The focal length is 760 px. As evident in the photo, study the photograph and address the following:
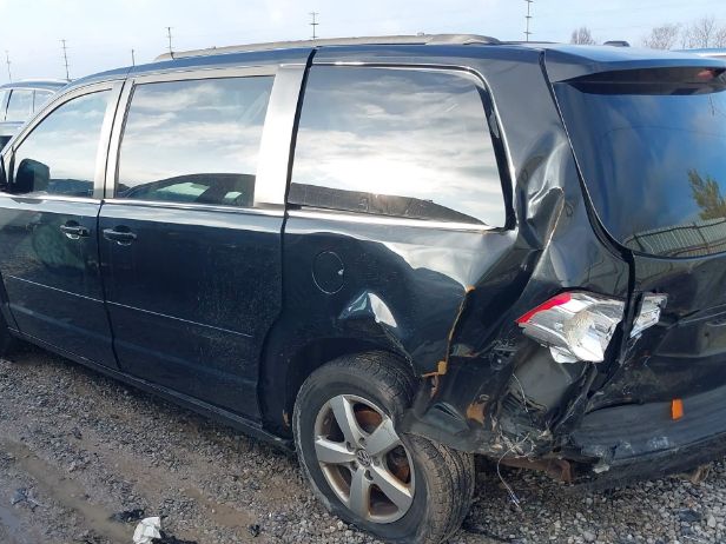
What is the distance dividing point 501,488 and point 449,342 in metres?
1.18

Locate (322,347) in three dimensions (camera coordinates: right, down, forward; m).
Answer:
(-0.17, 0.31, 3.09)

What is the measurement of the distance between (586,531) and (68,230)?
9.53 feet

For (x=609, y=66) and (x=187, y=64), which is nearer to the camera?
(x=609, y=66)

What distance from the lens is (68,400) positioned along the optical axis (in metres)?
4.40

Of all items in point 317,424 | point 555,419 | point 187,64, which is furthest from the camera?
point 187,64

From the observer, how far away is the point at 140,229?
11.8 feet

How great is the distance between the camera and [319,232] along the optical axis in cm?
295

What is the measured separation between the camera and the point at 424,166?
9.10 feet

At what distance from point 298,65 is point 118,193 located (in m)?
1.22

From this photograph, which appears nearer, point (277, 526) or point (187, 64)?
point (277, 526)

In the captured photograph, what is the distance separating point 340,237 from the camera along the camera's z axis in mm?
2878

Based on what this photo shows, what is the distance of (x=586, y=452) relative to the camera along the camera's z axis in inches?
102

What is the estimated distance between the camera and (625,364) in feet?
8.54

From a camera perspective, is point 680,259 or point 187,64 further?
point 187,64

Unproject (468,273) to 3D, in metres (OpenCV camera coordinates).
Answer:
(0.35, 0.01, 2.54)

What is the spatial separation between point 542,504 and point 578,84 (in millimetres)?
1765

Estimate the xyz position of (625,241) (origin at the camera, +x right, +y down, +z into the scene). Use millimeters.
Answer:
(841, -95, 2511)

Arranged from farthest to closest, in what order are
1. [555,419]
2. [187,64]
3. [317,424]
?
[187,64], [317,424], [555,419]

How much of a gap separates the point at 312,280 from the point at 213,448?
1.36 metres

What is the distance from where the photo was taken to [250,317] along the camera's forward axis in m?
3.23

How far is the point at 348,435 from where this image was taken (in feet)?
9.83

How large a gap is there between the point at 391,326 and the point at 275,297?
620mm
